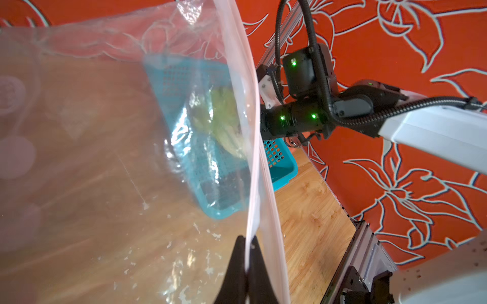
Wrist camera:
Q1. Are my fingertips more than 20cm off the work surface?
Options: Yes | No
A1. Yes

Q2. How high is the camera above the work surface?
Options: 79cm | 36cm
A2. 36cm

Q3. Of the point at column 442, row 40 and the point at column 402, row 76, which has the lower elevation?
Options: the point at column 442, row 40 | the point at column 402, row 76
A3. the point at column 402, row 76

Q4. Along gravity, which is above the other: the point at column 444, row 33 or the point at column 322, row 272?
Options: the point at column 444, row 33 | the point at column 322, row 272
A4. the point at column 444, row 33

